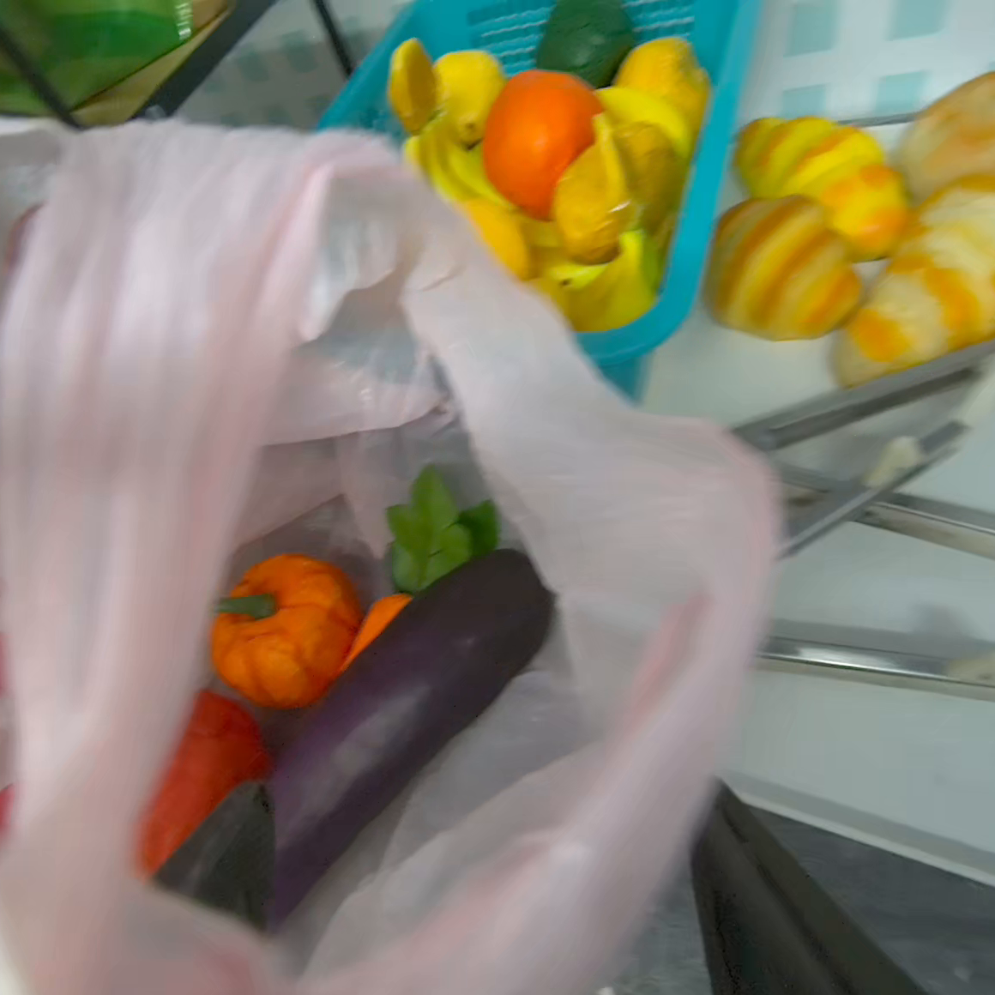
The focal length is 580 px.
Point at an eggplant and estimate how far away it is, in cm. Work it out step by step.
Location: (457, 645)
Opposite edges: (335, 681), (424, 765)
Apparent size = √((424 − 335)² + (765 − 681)²) = 122 px
Actual size ≈ 4.4 cm
Distance = focal length × actual size / apparent size = 580 × 4.4 / 122 = 20.9 cm
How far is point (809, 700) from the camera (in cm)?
22.0
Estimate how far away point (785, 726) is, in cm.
21.8
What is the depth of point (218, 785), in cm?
22.4
